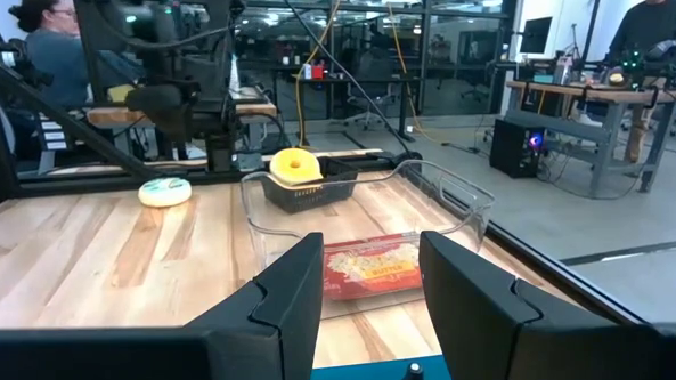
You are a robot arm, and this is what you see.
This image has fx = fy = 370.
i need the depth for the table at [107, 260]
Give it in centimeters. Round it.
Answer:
46 centimeters
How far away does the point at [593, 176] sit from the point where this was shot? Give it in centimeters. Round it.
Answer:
283 centimeters
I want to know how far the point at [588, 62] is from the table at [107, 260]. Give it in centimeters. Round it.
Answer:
385 centimeters
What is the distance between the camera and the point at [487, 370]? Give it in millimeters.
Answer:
68 millimeters
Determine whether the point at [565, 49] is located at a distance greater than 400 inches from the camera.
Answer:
no
